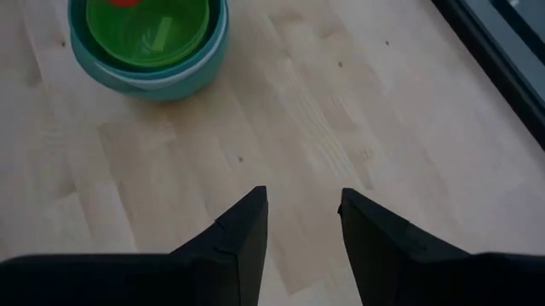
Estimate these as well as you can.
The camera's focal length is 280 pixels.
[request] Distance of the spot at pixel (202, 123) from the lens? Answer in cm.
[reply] 34.6
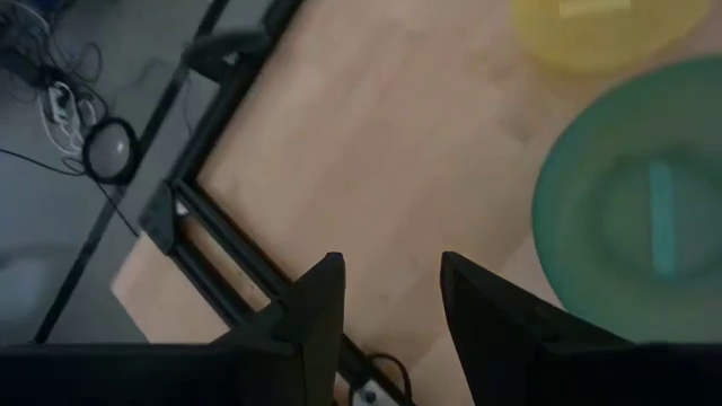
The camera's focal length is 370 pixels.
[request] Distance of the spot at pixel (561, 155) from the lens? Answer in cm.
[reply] 27.3
